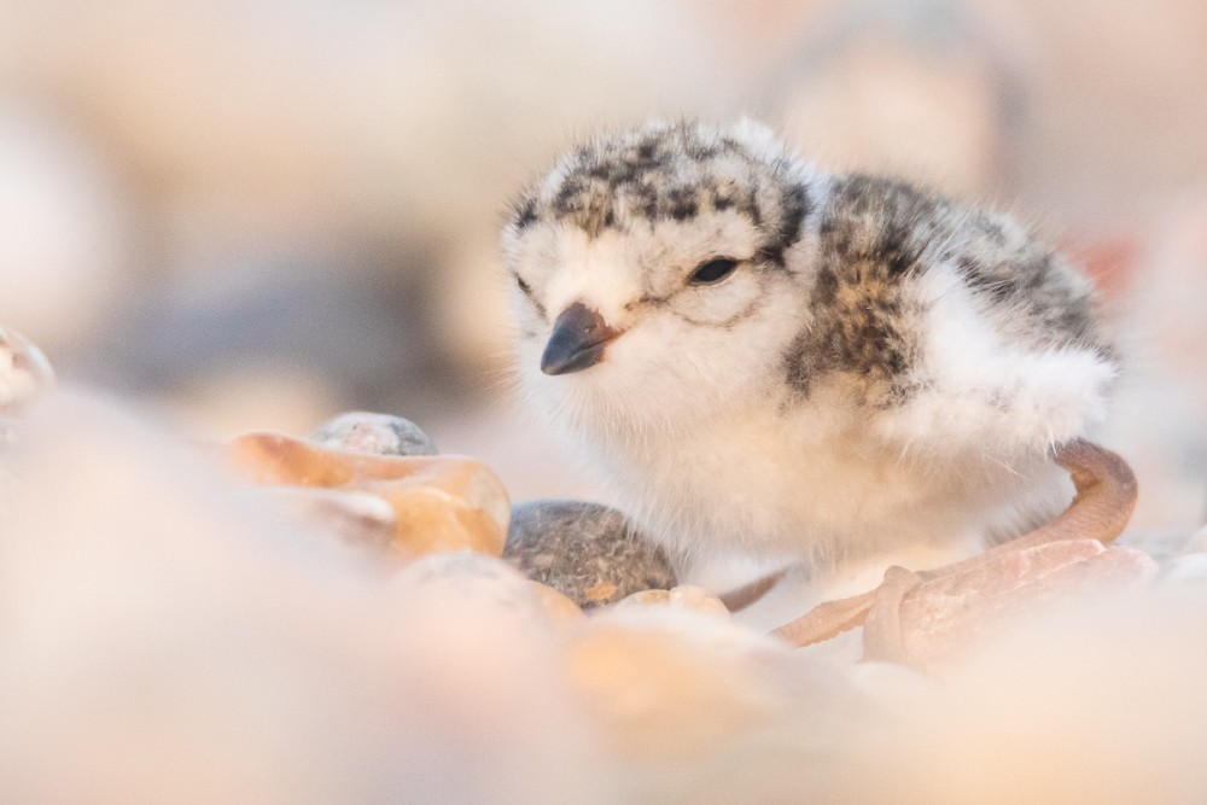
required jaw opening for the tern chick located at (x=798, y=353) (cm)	3.4
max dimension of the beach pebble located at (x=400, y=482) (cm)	2.4
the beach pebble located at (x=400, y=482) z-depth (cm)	16.7
